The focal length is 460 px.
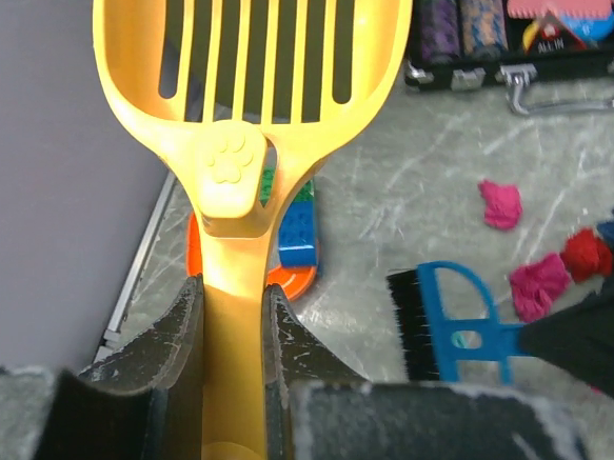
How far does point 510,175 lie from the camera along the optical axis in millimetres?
459

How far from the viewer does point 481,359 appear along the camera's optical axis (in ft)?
0.962

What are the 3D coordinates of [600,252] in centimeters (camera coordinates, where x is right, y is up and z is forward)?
(24.2, -1.9, 40.0)

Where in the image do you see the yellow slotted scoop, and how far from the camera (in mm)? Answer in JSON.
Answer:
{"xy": [246, 56], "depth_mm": 171}

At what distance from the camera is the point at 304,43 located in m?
0.170

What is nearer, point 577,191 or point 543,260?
point 543,260

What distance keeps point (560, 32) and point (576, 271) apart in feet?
0.791

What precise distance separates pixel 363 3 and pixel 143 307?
39.2 cm

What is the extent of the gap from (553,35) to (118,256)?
19.90 inches

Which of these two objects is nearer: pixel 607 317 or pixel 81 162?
pixel 607 317

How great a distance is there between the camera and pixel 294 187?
137 millimetres

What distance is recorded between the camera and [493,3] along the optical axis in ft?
1.587

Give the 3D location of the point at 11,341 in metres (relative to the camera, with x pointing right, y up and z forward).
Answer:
(-0.261, -0.098, 0.372)

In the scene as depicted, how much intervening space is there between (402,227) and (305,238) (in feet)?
0.359

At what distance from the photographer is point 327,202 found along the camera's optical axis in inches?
18.77

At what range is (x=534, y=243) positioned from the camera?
0.434m

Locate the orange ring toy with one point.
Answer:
(295,282)

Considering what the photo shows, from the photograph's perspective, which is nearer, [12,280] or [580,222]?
[12,280]

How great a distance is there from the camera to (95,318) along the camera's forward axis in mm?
478
